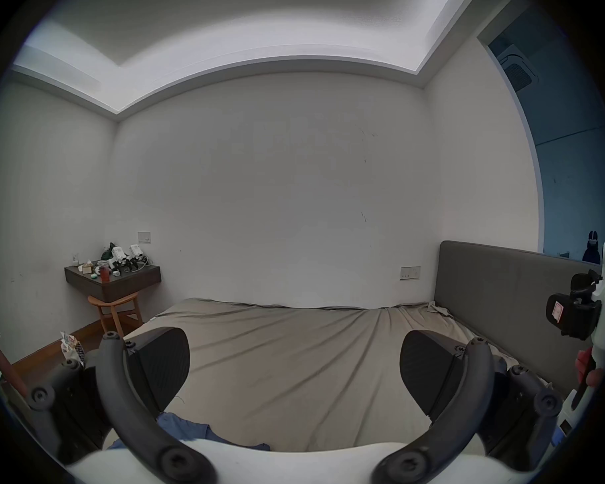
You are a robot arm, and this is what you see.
- What's the distance between the surface at (x=163, y=248) and the surface at (x=233, y=238)? Reply in plain English.
- It's about 2.2 ft.
- How far back from the lens is the surface at (x=222, y=212)? Reply in plain English.
- The depth is 4.1 ft.
- Can you measure the surface at (x=314, y=351) to the surface at (x=200, y=290)? Reply in plain English.
- That's roughly 3.3 ft.
- I need the actual distance from the surface at (x=325, y=203) to the surface at (x=222, y=212), not the on-screen one. Reply in plain English.
- It comes to 2.4 ft.
- Order the surface at (x=325, y=203) and the surface at (x=314, y=351) by distance to the camera: which is closest? Reply in plain English.
- the surface at (x=314, y=351)
- What's the z-distance of the surface at (x=200, y=290) from the camera? Reply in plain English.
- I'd say 4.3 ft.
